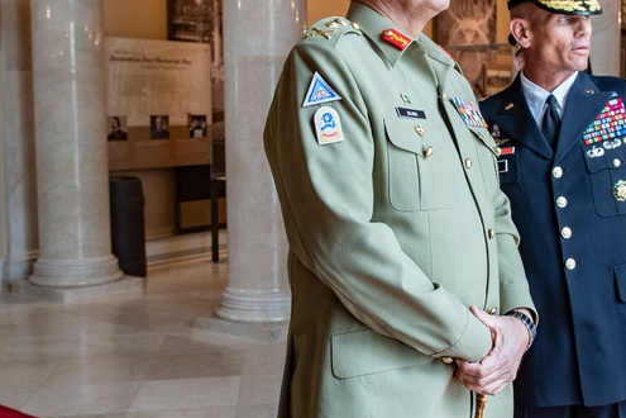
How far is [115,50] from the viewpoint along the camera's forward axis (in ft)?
31.8

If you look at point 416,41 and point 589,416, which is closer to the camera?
point 416,41

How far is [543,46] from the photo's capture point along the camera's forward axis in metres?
2.23

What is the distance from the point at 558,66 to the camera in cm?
221

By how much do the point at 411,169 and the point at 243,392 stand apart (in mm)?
3550

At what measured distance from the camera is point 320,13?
484 inches

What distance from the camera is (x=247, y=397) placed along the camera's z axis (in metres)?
4.86

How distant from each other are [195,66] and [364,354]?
9.35 metres

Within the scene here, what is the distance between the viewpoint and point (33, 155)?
829 centimetres

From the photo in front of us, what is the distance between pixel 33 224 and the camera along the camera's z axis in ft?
27.2

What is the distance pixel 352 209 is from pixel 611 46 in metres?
2.82

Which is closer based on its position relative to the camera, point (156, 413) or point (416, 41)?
point (416, 41)

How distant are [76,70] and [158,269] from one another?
236 centimetres

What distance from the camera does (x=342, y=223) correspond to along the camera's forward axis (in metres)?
1.51

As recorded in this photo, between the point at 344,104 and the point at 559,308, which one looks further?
the point at 559,308

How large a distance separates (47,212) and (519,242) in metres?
6.16

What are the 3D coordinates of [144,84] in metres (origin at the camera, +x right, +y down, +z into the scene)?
(-1.84, -1.38, 9.99)

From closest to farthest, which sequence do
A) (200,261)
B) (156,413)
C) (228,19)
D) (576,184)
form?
(576,184) → (156,413) → (228,19) → (200,261)

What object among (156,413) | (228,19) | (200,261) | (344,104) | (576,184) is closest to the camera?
(344,104)

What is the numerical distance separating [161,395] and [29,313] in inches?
99.8

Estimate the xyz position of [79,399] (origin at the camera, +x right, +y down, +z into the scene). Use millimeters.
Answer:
(-1232, 1008, 4903)

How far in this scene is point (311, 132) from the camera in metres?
1.53

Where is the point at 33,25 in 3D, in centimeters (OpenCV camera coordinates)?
(-231, -153, 761)
